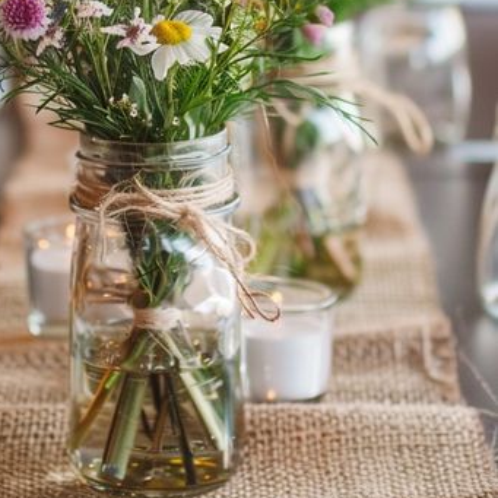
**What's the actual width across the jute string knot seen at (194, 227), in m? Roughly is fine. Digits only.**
0.08

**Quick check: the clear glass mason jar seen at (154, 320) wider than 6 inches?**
No

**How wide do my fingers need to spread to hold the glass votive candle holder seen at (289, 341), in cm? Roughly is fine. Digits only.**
4

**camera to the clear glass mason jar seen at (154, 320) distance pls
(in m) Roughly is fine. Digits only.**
1.16

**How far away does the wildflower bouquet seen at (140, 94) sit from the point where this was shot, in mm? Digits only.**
1135

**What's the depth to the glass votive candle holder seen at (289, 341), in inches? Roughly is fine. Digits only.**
51

